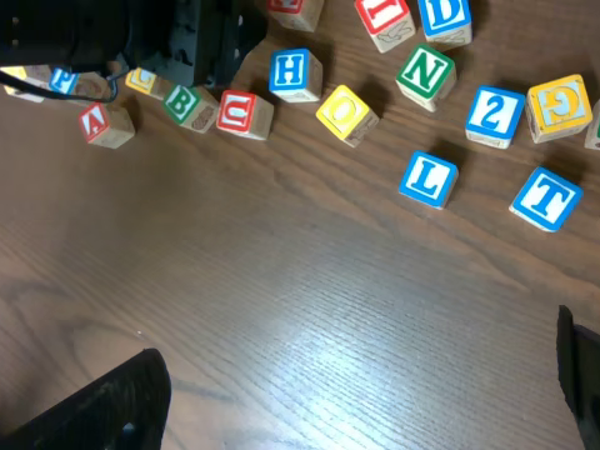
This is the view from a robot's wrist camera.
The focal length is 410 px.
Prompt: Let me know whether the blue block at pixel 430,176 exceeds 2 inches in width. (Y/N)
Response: N

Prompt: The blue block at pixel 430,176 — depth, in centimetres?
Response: 26.6

